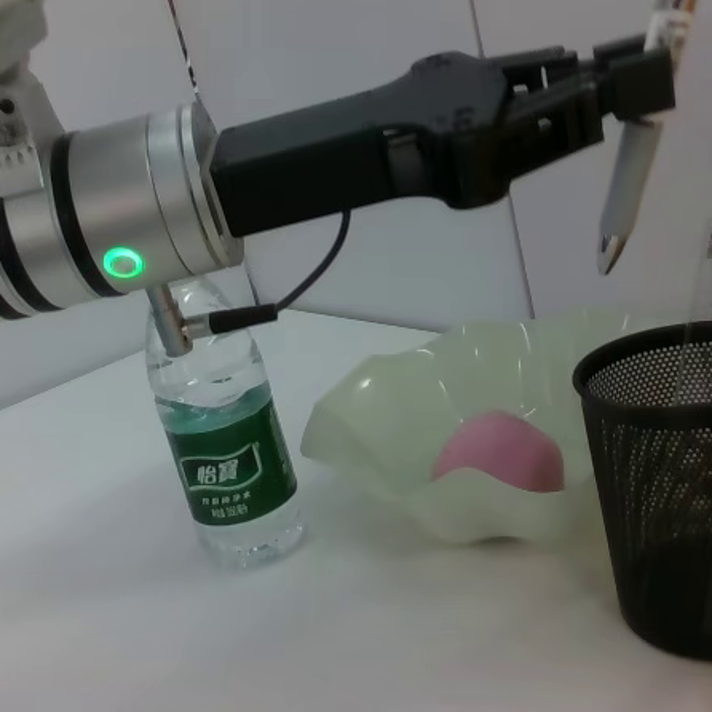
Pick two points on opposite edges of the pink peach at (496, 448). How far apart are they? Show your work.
True size ≈ 5.6 cm
Edge pixels: (447, 442), (562, 458)
Size in pixels = √((562 - 447)² + (458 - 442)²) = 116 px
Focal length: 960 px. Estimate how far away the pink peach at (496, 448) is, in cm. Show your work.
Depth = focal length × true size / size in pixels = 960 × 5.6 / 116 = 46.3 cm
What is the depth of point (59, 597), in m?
0.53
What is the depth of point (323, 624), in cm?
43.9
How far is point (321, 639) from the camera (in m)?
0.43
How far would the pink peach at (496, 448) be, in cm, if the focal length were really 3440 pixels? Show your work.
Depth = focal length × true size / size in pixels = 3440 × 5.6 / 116 = 166.1 cm
